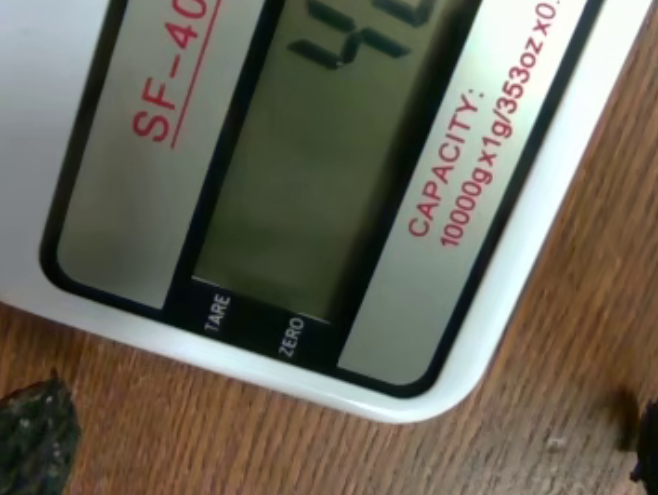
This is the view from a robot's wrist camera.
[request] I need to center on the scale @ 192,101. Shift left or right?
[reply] left
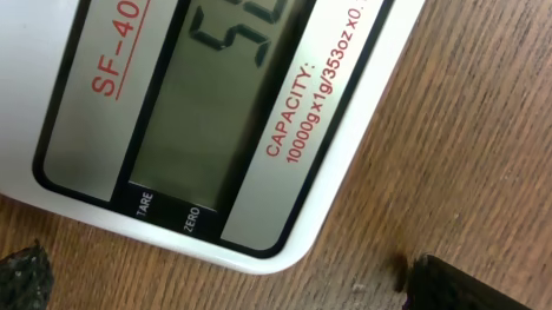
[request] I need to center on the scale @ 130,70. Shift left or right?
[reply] left
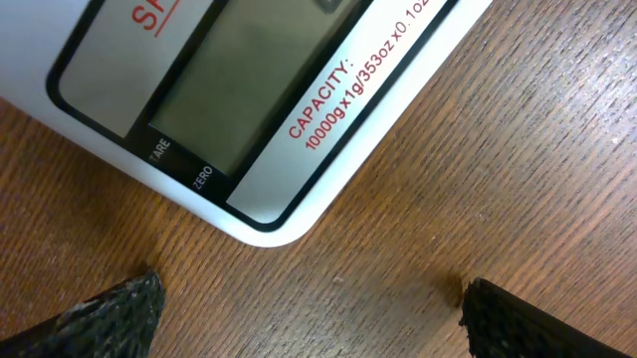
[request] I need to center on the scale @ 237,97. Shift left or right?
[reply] left
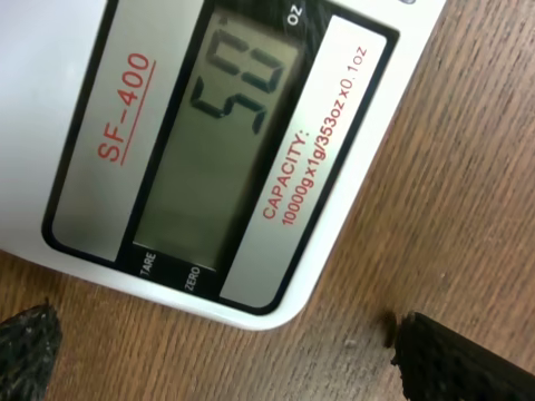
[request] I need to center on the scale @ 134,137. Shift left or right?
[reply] left
